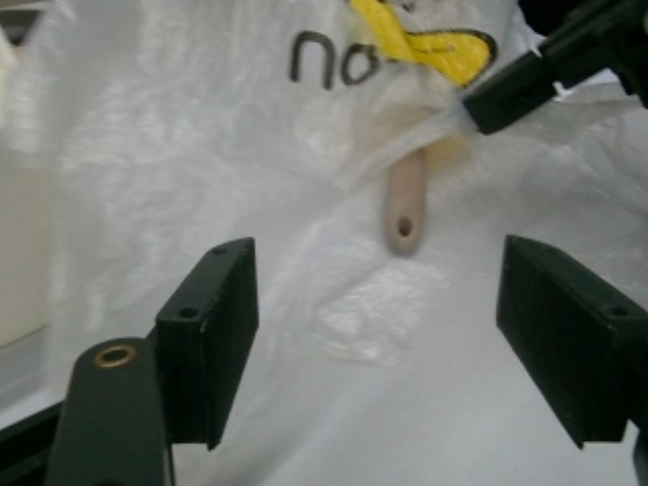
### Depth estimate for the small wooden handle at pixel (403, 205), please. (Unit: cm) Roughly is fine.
Approx. 24 centimetres.

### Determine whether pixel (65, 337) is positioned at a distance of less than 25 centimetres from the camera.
Yes.

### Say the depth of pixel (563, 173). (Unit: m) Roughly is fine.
Approx. 0.29 metres.

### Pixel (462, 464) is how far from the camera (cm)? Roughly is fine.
Approx. 16 centimetres.

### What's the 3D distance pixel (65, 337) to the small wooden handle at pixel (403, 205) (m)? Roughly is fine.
Approx. 0.18 metres.

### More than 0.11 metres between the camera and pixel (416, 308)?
Yes.

